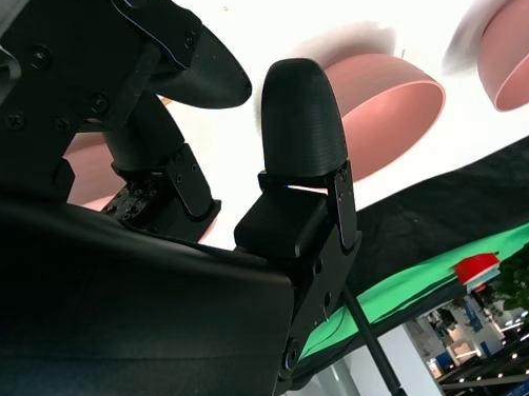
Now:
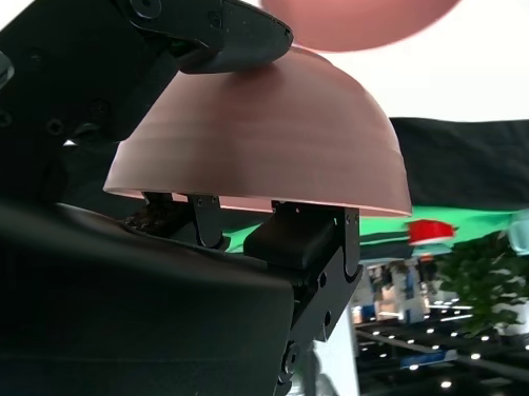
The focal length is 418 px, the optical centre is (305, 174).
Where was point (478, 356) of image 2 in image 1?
out of view
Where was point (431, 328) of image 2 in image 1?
[514, 352]
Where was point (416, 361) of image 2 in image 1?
[516, 395]
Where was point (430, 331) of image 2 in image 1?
[514, 356]
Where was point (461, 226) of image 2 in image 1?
[501, 250]
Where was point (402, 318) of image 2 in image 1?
[480, 354]
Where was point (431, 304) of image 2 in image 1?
[503, 328]
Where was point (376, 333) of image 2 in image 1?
[462, 380]
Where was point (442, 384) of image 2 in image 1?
out of view
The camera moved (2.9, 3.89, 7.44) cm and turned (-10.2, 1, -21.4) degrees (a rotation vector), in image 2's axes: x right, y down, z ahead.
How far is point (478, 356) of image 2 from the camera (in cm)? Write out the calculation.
In image 1: out of view, so can't triangulate
Estimated depth ≈ 486.5 cm
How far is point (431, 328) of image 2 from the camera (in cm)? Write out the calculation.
In image 1: (514, 352)
Lens distortion: small
With the camera's turn undone = (514, 352) rotated by (10.2, -1, 21.4) degrees = (431, 326)
Parallax in y = 326 - 328 = -2 px, too small to triangulate
Estimated depth ≈ 516.6 cm
